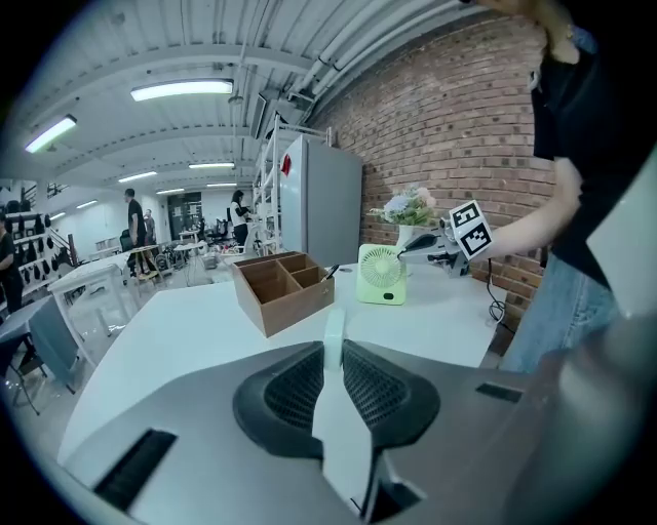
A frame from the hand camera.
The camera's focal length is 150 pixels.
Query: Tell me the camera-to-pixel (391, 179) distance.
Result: 40.8 inches
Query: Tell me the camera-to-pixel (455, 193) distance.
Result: 27.3 inches
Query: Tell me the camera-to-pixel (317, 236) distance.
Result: 44.1 inches
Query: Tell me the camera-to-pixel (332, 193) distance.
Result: 42.9 inches
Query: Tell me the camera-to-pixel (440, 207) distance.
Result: 30.9 inches
